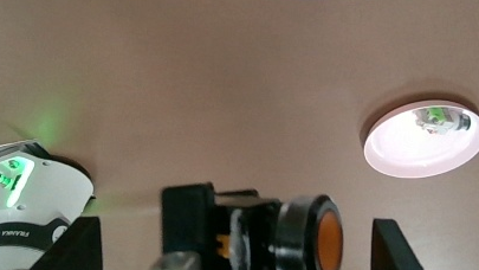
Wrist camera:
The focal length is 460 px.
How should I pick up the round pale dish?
Grip it by the rim and keep it level so what's inside doesn't slide out.
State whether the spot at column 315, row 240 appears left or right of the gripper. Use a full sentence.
Relative to the end effector, the spot at column 315, row 240 falls on the right.
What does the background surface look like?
A plain, brownish-beige surface
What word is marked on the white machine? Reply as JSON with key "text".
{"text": "FRANKA"}
